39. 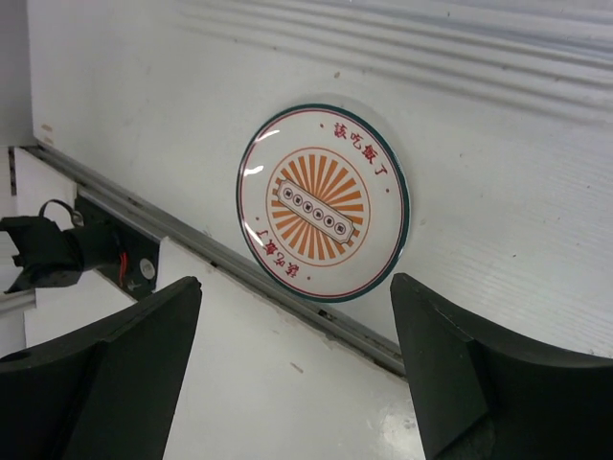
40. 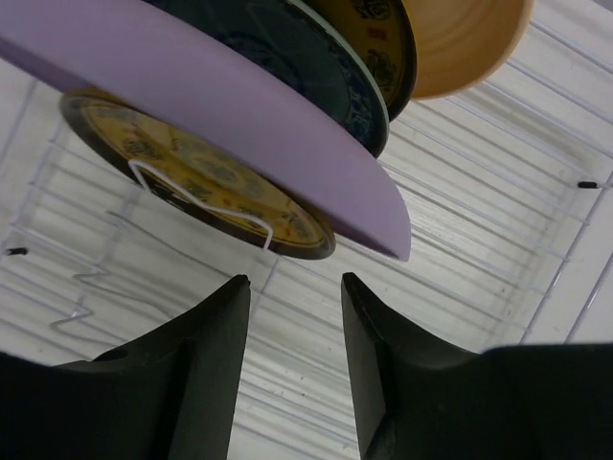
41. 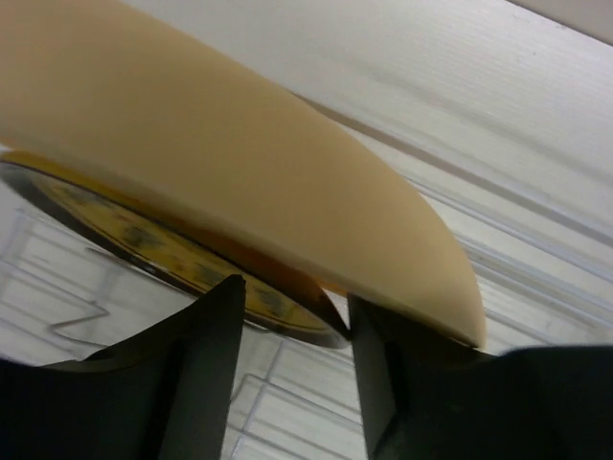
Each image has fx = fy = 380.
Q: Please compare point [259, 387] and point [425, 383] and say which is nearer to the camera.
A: point [425, 383]
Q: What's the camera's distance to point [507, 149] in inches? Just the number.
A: 9.4
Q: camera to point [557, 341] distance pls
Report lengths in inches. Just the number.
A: 9.3
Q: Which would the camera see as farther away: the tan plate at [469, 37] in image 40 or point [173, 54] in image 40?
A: tan plate at [469, 37] in image 40
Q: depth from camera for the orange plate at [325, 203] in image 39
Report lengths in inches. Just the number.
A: 13.4
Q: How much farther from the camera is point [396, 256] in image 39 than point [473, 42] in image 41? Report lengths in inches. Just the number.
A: 3.0
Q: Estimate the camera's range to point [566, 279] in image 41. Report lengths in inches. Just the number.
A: 9.4
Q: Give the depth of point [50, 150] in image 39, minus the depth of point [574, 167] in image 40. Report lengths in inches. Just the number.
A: 12.3
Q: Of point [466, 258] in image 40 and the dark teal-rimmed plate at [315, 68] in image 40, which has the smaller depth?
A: dark teal-rimmed plate at [315, 68] in image 40
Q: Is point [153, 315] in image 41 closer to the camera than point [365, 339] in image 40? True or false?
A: false
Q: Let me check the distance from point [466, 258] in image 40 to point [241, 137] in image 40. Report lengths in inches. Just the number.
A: 10.0
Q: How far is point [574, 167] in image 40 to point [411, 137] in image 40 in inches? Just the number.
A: 5.1
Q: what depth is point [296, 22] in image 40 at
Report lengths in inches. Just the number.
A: 5.6
